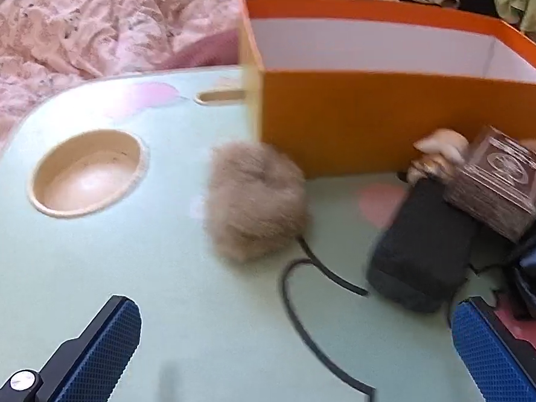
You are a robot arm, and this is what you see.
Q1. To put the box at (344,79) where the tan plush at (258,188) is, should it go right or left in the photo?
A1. left

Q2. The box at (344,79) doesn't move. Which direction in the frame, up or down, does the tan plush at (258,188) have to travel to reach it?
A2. up

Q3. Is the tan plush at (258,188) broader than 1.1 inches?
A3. yes

